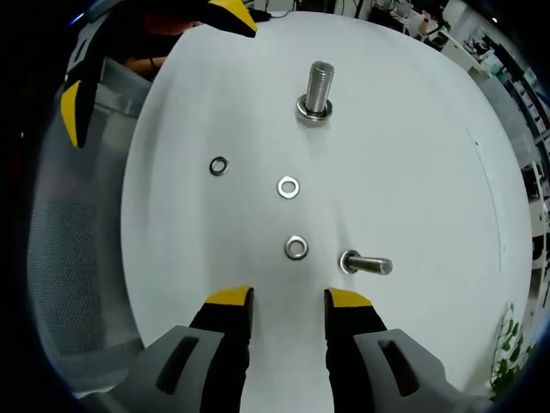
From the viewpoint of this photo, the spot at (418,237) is 14 centimeters away.
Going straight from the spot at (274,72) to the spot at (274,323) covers 28 centimeters.
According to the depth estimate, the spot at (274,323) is 13 centimeters from the camera.
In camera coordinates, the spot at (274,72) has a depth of 19 centimeters.
